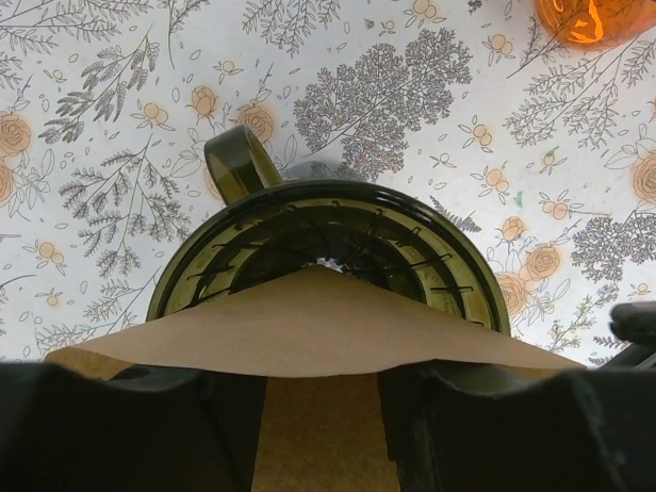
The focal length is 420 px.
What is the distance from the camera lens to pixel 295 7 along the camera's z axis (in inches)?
11.07

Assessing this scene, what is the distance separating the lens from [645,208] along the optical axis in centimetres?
32.3

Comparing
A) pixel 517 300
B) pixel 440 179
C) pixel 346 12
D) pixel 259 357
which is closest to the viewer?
pixel 259 357

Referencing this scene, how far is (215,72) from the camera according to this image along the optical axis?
0.291 meters

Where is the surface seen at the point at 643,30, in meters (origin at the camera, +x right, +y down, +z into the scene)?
(0.219, -0.150, 0.287)

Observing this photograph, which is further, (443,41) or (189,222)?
(189,222)

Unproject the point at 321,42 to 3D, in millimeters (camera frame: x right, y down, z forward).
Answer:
(-5, -142, 287)

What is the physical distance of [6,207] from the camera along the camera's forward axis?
0.311 meters

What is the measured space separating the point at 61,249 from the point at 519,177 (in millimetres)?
358

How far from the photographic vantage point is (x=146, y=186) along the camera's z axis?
31.0 cm

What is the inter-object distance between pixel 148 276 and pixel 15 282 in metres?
0.107

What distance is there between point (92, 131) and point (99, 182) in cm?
3.7

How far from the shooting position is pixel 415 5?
0.927 ft

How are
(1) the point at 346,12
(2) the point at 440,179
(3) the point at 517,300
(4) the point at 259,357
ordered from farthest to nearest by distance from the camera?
(3) the point at 517,300 > (2) the point at 440,179 > (1) the point at 346,12 > (4) the point at 259,357

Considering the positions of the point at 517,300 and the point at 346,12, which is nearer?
the point at 346,12

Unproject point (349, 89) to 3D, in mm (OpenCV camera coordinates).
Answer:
(16, -111, 296)

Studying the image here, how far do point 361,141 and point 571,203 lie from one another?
0.171 m

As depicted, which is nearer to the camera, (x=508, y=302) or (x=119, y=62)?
(x=119, y=62)

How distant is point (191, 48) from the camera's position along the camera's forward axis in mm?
286

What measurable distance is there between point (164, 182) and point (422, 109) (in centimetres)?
19.8

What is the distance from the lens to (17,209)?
312mm

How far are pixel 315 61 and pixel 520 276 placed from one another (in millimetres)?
230

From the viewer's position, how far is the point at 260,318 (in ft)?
0.368
